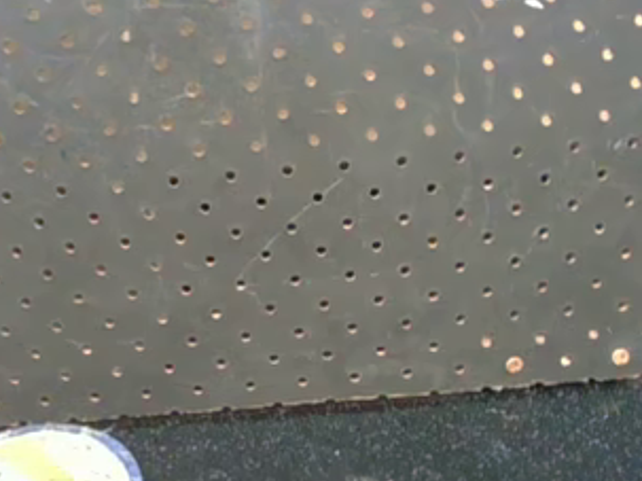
Operator: The spot at pixel (494, 259) is how far from the camera?
(A) 22.2 centimetres
(B) 33.3 centimetres
(C) 49.9 centimetres
(D) 74.9 centimetres
Robot: B
Operator: The spot at pixel (81, 321) is how far from the camera?
(A) 58.1 centimetres
(B) 32.1 centimetres
Robot: B
Operator: The spot at pixel (9, 7) is how far from the camera?
(A) 28.6 centimetres
(B) 14.3 centimetres
Robot: A
Operator: The spot at pixel (117, 196) is how far from the camera?
(A) 30.9 centimetres
(B) 15.6 centimetres
(C) 4.0 centimetres
(D) 7.9 centimetres
Robot: A
Operator: The spot at pixel (94, 130) is how far from the camera?
(A) 30.1 centimetres
(B) 15.0 centimetres
Robot: A
Operator: The spot at pixel (47, 335) is how far from the camera?
(A) 18.9 centimetres
(B) 11.1 centimetres
(C) 32.2 centimetres
Robot: C
Operator: Estimate depth: the spot at pixel (223, 102).
(A) 30.4 centimetres
(B) 190.8 centimetres
(C) 103.4 centimetres
(D) 56.1 centimetres
Robot: A
